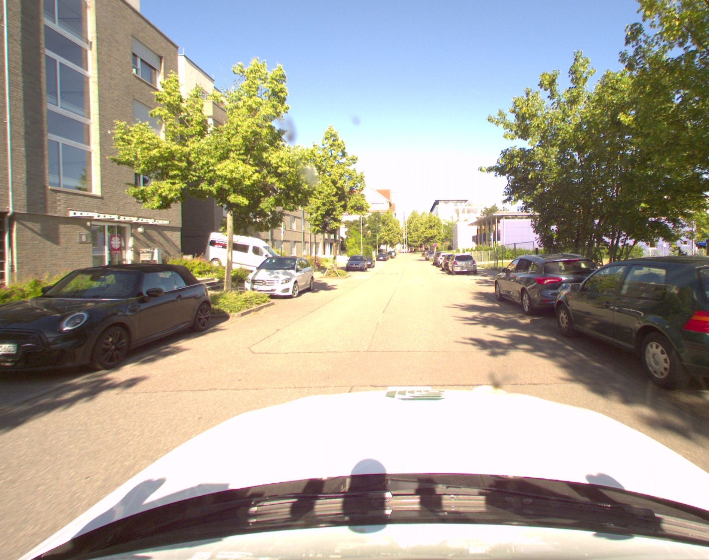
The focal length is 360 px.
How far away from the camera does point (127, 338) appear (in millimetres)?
6208

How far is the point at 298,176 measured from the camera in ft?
36.5

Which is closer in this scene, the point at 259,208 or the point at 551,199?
the point at 259,208

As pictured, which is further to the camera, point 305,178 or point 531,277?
point 305,178

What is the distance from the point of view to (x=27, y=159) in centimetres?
1345

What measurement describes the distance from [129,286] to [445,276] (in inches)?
741

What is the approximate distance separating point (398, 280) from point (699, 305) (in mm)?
17743

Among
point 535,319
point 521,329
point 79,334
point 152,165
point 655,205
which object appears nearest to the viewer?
point 79,334

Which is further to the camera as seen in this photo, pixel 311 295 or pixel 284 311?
pixel 311 295

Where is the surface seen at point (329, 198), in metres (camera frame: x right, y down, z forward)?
(-1.42, -5.10, 22.99)

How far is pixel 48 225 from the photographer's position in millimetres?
14341

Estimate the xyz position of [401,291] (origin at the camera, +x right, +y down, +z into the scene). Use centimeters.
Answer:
(204, 46, 1503)

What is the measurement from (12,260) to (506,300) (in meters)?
15.9

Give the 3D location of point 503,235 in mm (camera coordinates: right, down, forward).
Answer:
(22725, -6605, 51832)

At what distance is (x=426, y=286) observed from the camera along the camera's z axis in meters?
17.1

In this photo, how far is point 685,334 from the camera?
328 cm

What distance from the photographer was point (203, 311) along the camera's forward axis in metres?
8.41

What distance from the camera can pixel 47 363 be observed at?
5.41 metres

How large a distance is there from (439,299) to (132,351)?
8.39m

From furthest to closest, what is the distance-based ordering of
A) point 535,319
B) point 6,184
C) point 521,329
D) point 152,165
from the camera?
point 6,184 → point 152,165 → point 535,319 → point 521,329

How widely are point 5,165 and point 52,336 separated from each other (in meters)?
11.0

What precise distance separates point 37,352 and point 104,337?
729mm

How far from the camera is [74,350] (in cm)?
546
